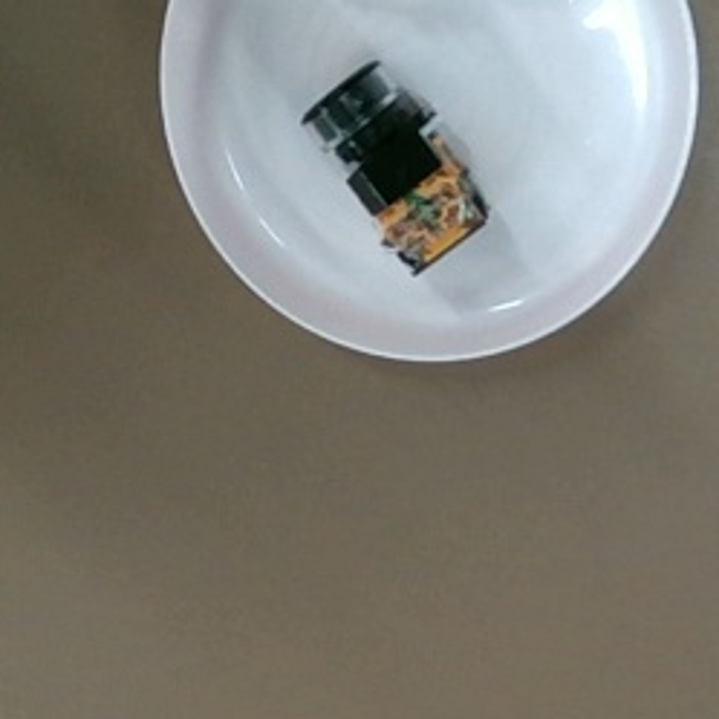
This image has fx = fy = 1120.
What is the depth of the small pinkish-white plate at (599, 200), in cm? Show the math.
Real size ≈ 18.4 cm
Edge pixels: (160, 79), (697, 79)
Apparent size = 697 − 160 = 537 px
Distance = focal length × real size / apparent size = 1120 × 18.4 / 537 = 38.4 cm
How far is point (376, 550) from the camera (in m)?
0.46
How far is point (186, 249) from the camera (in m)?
0.42
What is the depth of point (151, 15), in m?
0.39
